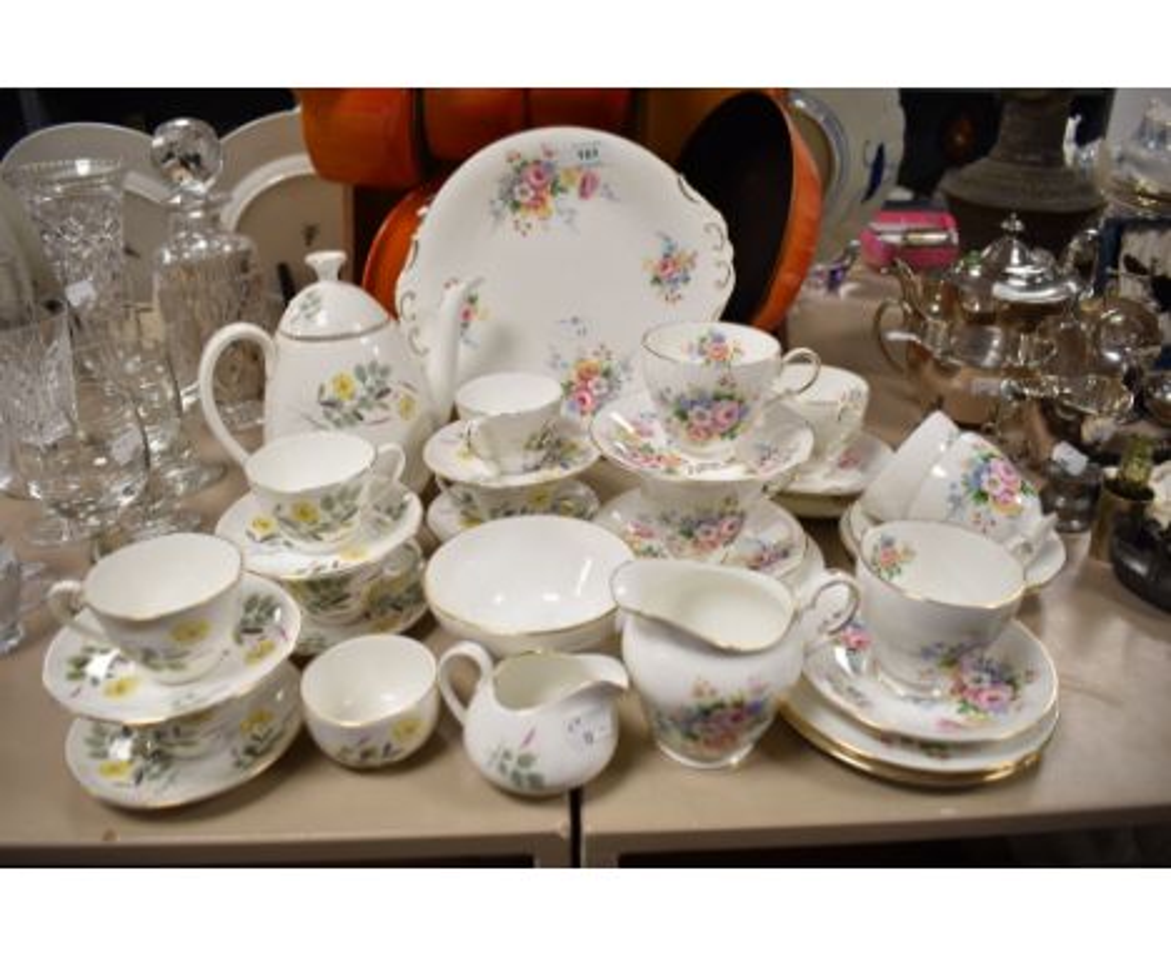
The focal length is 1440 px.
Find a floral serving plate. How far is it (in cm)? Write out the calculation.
Pixel: (566, 259)
Edge pixels: (399, 279), (729, 244)
Size in pixels = √((729 - 399)² + (279 - 244)²) = 332 px
Actual size ≈ 26.7 cm
Depth = focal length · actual size / size in pixels = 1440 · 26.7 / 332 = 115.8 cm
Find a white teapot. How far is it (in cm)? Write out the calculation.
Pixel: (346, 369)
Edge pixels: (201, 361), (454, 376)
Size in pixels = √((454 - 201)² + (376 - 361)²) = 253 px
Actual size ≈ 18.1 cm
Depth = focal length · actual size / size in pixels = 1440 · 18.1 / 253 = 103.0 cm
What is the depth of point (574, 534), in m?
0.99
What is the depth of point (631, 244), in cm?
116.2
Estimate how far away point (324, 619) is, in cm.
95.6
